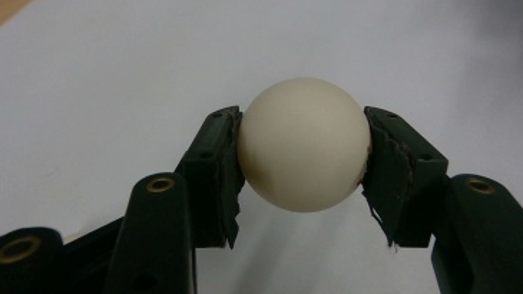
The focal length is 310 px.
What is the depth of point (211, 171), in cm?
7.4
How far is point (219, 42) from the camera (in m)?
0.239
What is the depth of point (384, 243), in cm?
16.5
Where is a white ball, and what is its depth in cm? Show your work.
Pixel: (304, 139)
Endpoints: (238, 145), (368, 145)
Apparent size = 368 − 238 = 130 px
Real size ≈ 3.7 cm
Distance = focal length × real size / apparent size = 310 × 3.7 / 130 = 8.8 cm
